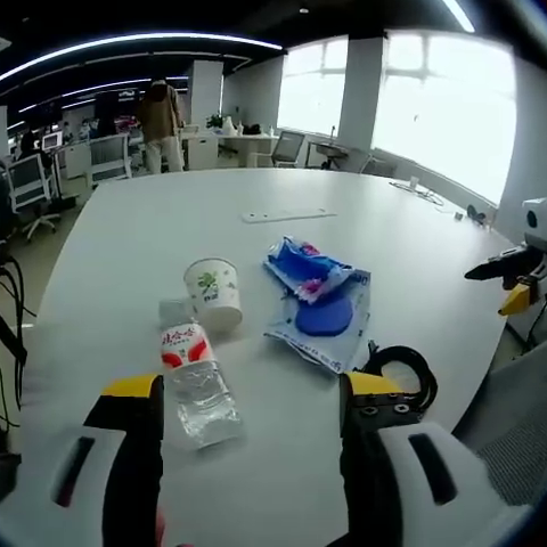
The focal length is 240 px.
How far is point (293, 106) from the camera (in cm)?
358.5
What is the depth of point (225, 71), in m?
4.975
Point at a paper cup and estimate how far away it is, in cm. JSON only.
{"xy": [213, 293], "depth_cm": 27.3}
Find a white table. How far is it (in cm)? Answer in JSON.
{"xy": [143, 228], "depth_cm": 51.1}
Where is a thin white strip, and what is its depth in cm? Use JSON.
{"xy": [287, 214], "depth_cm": 62.6}
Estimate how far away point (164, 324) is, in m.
0.279
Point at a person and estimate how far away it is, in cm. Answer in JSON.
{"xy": [158, 120], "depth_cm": 202.6}
